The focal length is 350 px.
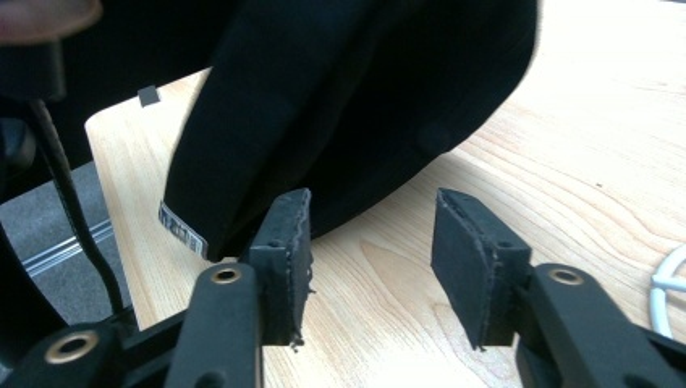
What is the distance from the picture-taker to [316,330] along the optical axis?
17.7 cm

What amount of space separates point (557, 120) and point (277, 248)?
10.77 inches

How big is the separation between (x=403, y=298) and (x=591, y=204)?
129 millimetres

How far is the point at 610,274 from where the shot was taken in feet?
0.574

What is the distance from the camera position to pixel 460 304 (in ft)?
0.270

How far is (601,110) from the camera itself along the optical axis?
27.0 cm

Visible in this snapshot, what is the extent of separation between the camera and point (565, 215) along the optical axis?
20.4 centimetres

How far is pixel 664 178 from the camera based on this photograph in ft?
0.702

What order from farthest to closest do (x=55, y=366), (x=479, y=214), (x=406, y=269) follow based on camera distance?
(x=406, y=269) → (x=479, y=214) → (x=55, y=366)

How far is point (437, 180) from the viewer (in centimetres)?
24.1

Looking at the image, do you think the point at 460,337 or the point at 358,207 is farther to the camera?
the point at 358,207

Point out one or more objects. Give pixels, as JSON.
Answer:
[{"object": "cap", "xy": [356, 97]}]

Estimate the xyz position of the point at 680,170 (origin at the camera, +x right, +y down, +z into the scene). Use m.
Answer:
(0.209, -0.014, 0.216)

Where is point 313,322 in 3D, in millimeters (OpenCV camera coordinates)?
(-15, 66, 180)

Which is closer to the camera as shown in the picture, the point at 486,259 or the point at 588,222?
the point at 486,259

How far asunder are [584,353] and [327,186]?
0.565ft

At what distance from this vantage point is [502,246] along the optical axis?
0.229ft

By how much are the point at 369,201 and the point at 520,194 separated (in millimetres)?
95
